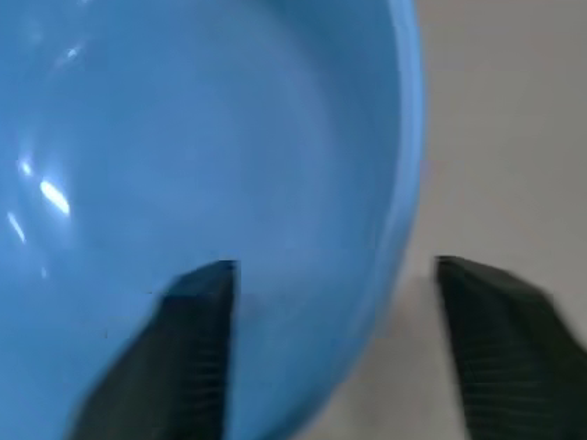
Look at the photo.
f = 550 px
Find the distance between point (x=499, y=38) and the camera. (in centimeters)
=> 11.6 cm.
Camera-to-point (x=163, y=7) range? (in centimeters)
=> 13.5 cm.
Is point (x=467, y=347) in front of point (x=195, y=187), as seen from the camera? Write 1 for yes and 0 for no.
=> 1
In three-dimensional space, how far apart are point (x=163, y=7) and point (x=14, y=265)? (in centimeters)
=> 7.7 cm.
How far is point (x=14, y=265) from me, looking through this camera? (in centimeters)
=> 14.3 cm.
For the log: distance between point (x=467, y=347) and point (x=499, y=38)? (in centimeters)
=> 6.8 cm.
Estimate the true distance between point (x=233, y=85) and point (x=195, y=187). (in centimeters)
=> 2.6 cm.
